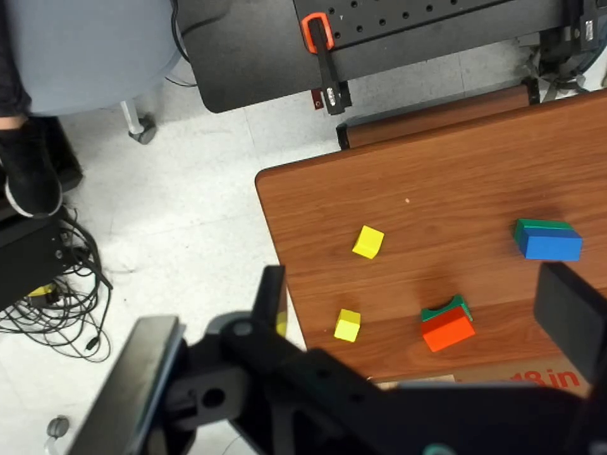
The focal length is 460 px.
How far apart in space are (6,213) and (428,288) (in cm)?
111.7

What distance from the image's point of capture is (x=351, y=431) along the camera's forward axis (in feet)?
0.246

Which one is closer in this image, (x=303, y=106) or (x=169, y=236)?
(x=303, y=106)

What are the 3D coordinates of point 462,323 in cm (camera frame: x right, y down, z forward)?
(20.1, 12.2, 57.2)

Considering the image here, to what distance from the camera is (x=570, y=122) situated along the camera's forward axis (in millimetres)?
512

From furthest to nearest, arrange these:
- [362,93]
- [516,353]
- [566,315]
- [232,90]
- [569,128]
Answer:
[362,93], [516,353], [232,90], [569,128], [566,315]

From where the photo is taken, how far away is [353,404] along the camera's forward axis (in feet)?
0.266

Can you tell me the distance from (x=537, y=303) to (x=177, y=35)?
57.4 cm

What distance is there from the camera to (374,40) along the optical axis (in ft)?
1.738

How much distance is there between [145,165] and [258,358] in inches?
58.56

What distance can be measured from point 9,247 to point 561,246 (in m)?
1.388

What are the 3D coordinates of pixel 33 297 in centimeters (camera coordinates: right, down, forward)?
(-93.4, 24.4, 169.0)

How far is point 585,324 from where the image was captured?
0.412 feet

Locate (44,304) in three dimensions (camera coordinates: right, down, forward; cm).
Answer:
(-90.2, 27.1, 169.6)

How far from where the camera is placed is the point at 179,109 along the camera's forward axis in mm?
1413

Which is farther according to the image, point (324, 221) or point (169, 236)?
point (169, 236)

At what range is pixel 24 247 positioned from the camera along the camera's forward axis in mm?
1397

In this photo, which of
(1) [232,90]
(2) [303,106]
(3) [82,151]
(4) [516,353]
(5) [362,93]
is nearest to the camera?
(1) [232,90]

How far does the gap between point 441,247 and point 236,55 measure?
1.168 ft

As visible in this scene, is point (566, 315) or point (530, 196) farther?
point (530, 196)

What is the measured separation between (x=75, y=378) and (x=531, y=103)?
1838mm

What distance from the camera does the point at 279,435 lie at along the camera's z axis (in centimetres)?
9.7

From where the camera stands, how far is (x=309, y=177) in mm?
608
